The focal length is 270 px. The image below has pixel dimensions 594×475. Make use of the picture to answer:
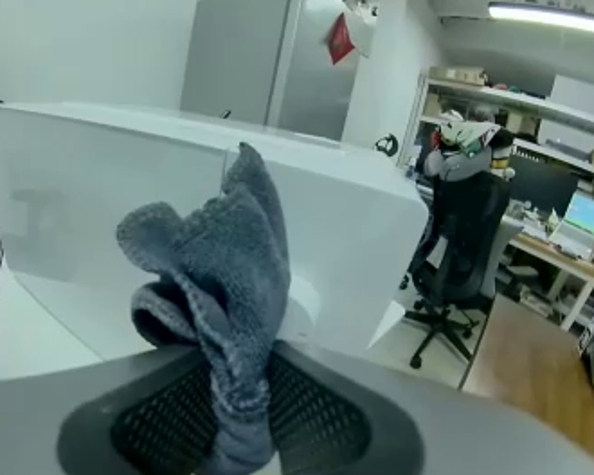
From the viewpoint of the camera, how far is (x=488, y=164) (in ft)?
3.617

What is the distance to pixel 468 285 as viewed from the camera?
124.6cm

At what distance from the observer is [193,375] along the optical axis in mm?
84

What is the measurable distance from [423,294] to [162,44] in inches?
70.89

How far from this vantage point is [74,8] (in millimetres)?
589

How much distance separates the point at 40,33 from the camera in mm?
549

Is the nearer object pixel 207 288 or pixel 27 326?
pixel 207 288

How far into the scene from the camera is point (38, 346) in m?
0.221

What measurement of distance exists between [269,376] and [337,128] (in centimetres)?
116.1

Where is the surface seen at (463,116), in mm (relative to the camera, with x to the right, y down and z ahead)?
(2060, -1399, 2918)

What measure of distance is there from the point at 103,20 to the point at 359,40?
3.472 feet

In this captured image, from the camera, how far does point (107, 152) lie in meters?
0.139

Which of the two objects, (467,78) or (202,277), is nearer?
(202,277)

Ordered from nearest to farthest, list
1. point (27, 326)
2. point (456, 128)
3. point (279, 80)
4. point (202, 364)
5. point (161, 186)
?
point (202, 364) → point (161, 186) → point (27, 326) → point (279, 80) → point (456, 128)

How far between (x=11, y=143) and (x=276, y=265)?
0.300 m

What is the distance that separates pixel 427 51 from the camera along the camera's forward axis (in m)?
2.583

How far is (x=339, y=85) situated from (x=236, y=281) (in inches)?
43.43

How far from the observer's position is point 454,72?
2.393 meters

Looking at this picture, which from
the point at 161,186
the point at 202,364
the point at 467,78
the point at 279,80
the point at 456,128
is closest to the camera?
the point at 202,364

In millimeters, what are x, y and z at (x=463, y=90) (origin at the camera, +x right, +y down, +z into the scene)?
(1820, -1485, 2483)

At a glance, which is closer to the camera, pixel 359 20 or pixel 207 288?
pixel 207 288

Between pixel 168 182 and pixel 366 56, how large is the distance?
6.215ft

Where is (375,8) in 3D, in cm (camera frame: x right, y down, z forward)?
(57.3, -146.8, 142.0)
